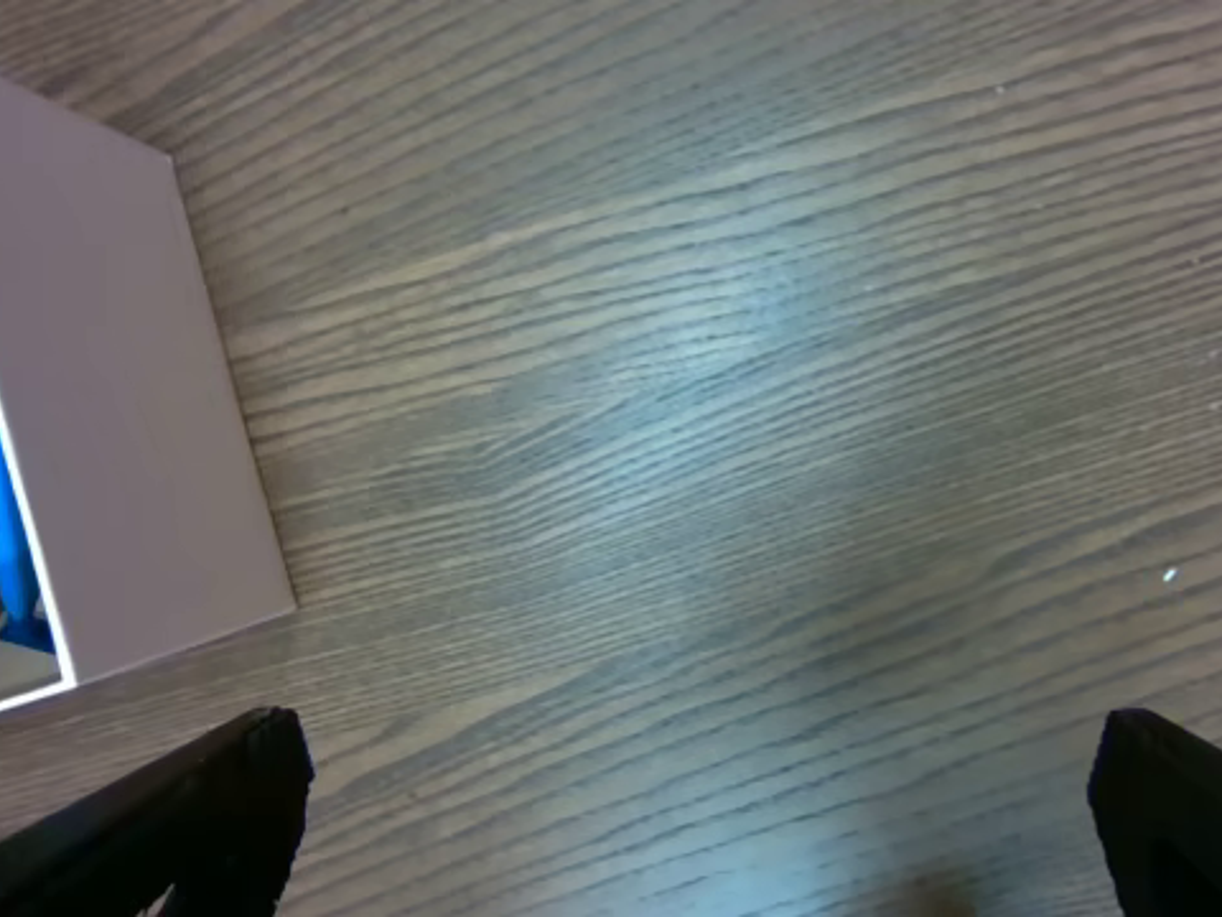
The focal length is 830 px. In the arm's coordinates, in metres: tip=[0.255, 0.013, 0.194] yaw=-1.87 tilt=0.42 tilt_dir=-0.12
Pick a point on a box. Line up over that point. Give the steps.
Box: pixel (29, 202)
Where the gripper would land: (735, 542)
Offset right in the picture ~ -0.212 m
Offset up in the picture ~ 0.106 m
Picture right, in the arm's axes = (cos(yaw), sin(yaw)) = (cos(-1.87), sin(-1.87)) = (-0.295, -0.956)
Picture up, in the arm's axes = (-sin(yaw), cos(yaw)) = (0.956, -0.295)
Move = offset right * picture right + offset up * picture up = -0.212 * (-0.295, -0.956) + 0.106 * (0.956, -0.295) = (0.164, 0.171) m
Goal = tip + move = (0.255, 0.013) + (0.164, 0.171) = (0.419, 0.184) m
Distance to move = sqrt(0.164**2 + 0.171**2) = 0.237 m
Lined up before moving (within 0.02 m)? 0.237 >= 0.02, so no
